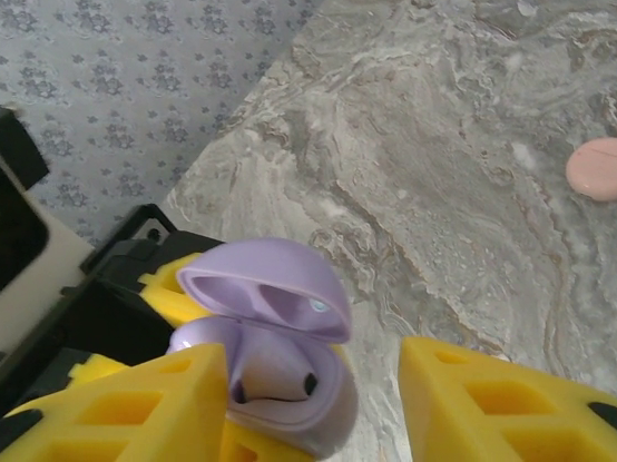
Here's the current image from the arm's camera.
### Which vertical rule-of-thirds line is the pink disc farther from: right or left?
left

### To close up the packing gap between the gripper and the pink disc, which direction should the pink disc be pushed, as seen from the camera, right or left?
left

